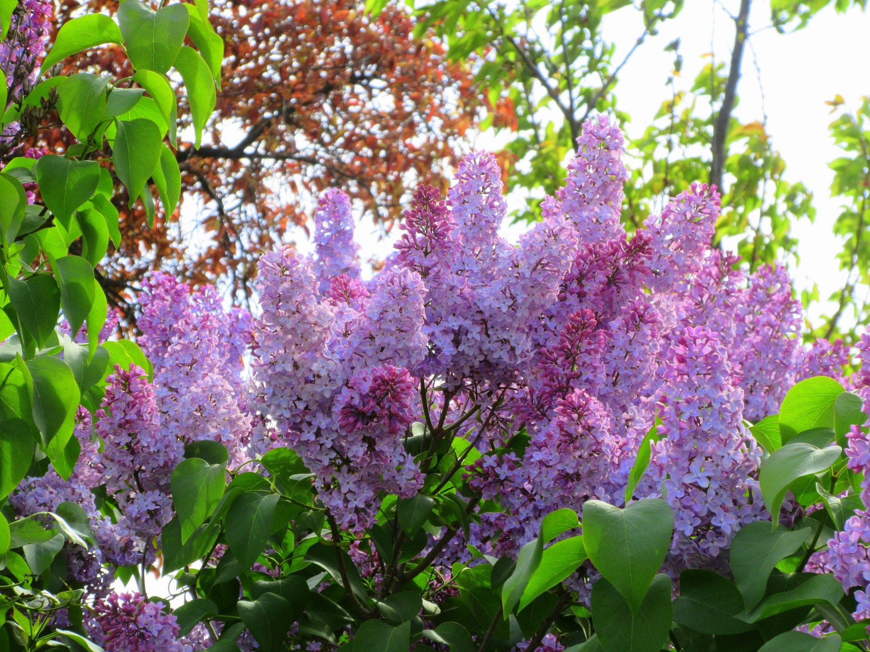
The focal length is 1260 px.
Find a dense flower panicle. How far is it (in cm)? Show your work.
Location: (343, 379)
Edge pixels: (293, 251), (369, 522)
Apparent size = √((369 − 293)² + (522 − 251)²) = 281 px
Physical size ≈ 22.4 cm
Depth = focal length × physical size ÷ apparent size = 1260 × 22.4 ÷ 281 = 100.4 cm
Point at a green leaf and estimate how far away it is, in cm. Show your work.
Location: (628, 543)
Edge pixels: (625, 508), (636, 613)
Apparent size = √((636 − 625)² + (613 − 508)²) = 106 px
Physical size ≈ 6.9 cm
Depth = focal length × physical size ÷ apparent size = 1260 × 6.9 ÷ 106 = 82.0 cm
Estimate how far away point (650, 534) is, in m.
0.825
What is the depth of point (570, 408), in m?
0.967
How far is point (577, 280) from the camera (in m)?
1.137
